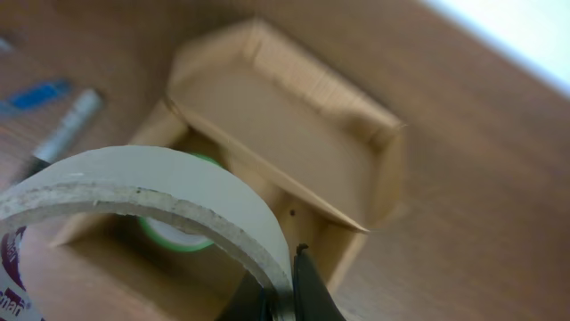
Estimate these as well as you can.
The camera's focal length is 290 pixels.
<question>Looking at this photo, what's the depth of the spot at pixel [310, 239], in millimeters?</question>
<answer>About 333 mm.</answer>
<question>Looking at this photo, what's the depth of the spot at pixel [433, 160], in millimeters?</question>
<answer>About 359 mm.</answer>
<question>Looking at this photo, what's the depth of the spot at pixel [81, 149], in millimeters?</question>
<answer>About 314 mm.</answer>
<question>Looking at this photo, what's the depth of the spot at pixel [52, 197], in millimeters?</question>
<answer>About 63 mm.</answer>
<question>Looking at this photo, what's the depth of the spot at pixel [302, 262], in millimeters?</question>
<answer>About 83 mm.</answer>
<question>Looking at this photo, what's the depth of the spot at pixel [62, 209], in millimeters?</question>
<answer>About 64 mm.</answer>
